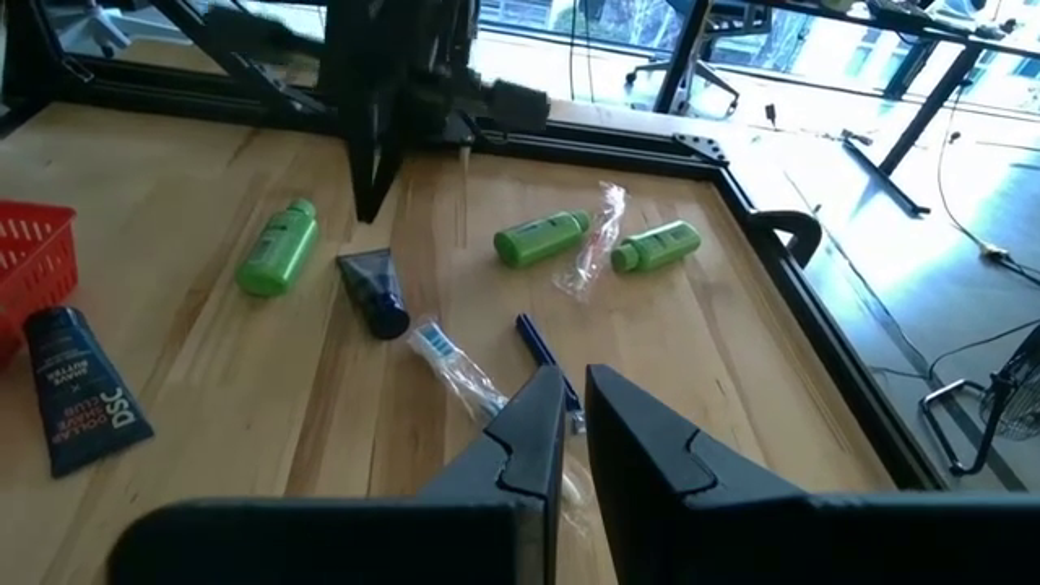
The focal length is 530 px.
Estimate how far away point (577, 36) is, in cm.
343.7
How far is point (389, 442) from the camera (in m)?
0.33
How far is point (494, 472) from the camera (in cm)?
6.3
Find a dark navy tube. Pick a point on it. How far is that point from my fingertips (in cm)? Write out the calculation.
Where the fingertips would meet: at (581, 380), depth ~ 10.9 cm
Dark navy tube: at (374, 293), depth ~ 38.6 cm
Ahead = object depth - fingertip depth = 38.6 - 10.9 = 27.7 cm
Right of the fingertips ~ -12.5 cm
Down from the fingertips ~ -1.7 cm
Straight-line distance = sqrt(ahead**2 + right**2 + down**2) = sqrt(27.7**2 + (-12.5)**2 + (-1.7)**2) = 30.4 cm
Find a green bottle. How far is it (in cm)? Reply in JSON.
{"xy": [280, 244], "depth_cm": 40.2}
